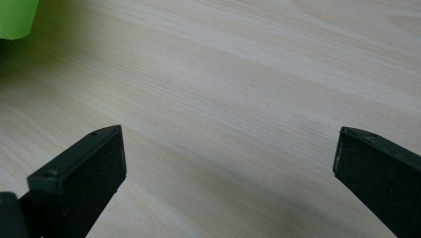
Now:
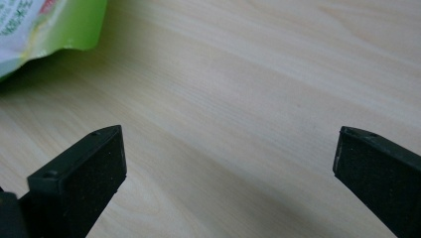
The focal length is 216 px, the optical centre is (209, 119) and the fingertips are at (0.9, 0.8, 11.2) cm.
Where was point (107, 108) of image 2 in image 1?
[60, 105]
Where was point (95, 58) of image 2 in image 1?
[42, 52]
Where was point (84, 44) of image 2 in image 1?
[15, 32]
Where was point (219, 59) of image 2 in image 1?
[177, 47]
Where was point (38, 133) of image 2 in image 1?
out of view
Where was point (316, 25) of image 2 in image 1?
[268, 4]
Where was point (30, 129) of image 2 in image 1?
out of view
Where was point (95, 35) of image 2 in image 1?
[28, 23]
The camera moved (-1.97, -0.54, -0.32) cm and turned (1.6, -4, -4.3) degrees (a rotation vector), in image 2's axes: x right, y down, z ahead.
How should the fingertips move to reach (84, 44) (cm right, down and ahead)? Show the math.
Match in image 1: (15, 32)
Lens distortion: small
Corrected for the turn = (15, 32) rotated by (-1.6, 4, 4.3) degrees = (49, 31)
Shift in x = 49 - 84 = -35 px
Pixels from centre = 49 - 209 = -160 px
Depth = (focal length × move right - pixels from centre × move ahead) / shift = (216 × (-1.97) - (-160) × (-0.32)) / (-35) = (-425.52 - 51.2) / (-35) = -476.72 / (-35) = 13.6 cm
Right of the camera = (x - centre x) × depth / focal length = (84 - 209) × 13.6 / 216 = -7.9 cm
Down from the camera = (y - centre y) × depth / focal length = (44 - 119) × 13.6 / 216 = -4.7 cm
Offset = (right, down, depth) - fingertips = (-7.9, -4.7, 13.6) - (0.9, 0.8, 11.2) = (-8.8, -5.5, 2.4) cm
Between the fingers? no
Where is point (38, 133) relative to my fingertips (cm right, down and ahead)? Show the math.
Match in image 1: out of view, so can't triangulate
Depth ≈ 18.9 cm
Right of the camera ≈ -15.2 cm
Down from the camera ≈ 1.2 cm
Offset = (right, down, depth) - fingertips = (-15.2, 1.2, 18.9) - (0.9, 0.8, 11.2) = (-16.1, 0.4, 7.7) cm
Between the fingers? no
